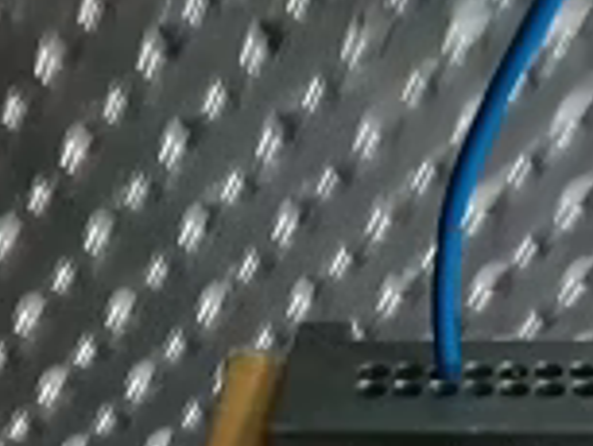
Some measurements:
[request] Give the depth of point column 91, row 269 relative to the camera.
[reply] Somewhere near 0.261 m.
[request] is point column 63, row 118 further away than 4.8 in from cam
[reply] yep
